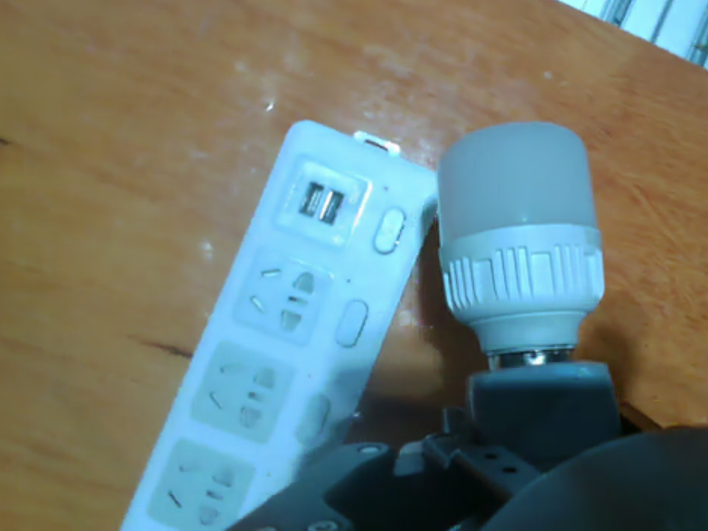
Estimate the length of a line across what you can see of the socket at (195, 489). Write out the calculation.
True size ≈ 3.4 cm
Edge pixels: (162, 476), (240, 507)
Size in the image = √((240 − 162)² + (507 − 476)²) = 84 px
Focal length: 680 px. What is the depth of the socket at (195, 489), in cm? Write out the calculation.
Distance from the camera = focal length × true size ÷ size in the image = 680 × 3.4 ÷ 84 = 27.5 cm
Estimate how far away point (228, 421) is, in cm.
27.9
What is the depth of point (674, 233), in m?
0.324
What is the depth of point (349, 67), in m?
0.321
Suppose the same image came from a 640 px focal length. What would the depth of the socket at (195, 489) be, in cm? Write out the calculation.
Distance from the camera = focal length × true size ÷ size in the image = 640 × 3.4 ÷ 84 = 25.9 cm
